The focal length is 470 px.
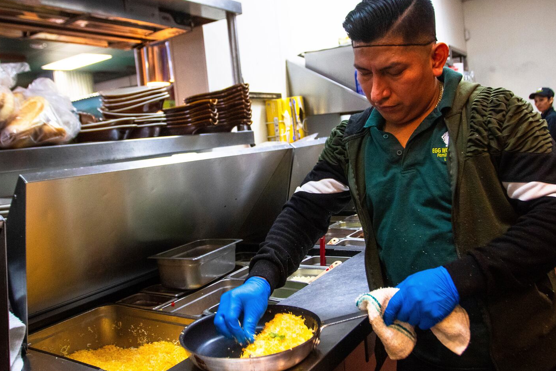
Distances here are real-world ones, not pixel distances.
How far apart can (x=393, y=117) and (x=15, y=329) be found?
1.12 m

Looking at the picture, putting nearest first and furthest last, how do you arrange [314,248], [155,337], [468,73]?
[155,337] → [314,248] → [468,73]

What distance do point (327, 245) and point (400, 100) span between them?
1462 millimetres

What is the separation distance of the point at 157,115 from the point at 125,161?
0.40 meters

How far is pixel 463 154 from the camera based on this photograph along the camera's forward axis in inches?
43.3

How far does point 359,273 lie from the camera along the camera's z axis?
1807 millimetres

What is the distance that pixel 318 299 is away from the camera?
154cm

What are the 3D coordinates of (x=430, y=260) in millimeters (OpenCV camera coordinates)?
(374, 183, 1154)

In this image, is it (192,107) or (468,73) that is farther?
(468,73)

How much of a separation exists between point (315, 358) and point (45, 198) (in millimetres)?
833

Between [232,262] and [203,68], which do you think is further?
[203,68]

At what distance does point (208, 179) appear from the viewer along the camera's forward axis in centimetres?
186

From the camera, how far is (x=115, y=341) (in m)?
1.73

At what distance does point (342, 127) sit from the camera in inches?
55.0

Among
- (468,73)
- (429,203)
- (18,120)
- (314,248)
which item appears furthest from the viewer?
(468,73)

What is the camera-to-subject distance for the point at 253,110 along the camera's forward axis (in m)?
3.39

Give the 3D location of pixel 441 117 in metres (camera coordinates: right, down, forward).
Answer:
(0.41, -0.17, 1.18)

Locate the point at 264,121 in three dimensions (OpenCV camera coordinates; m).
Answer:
(-0.10, -0.47, 3.53)

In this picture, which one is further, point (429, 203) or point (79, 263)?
point (79, 263)

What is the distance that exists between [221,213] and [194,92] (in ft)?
3.48

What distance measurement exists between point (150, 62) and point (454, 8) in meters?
6.89

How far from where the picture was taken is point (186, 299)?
5.90ft

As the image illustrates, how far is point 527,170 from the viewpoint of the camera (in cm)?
102
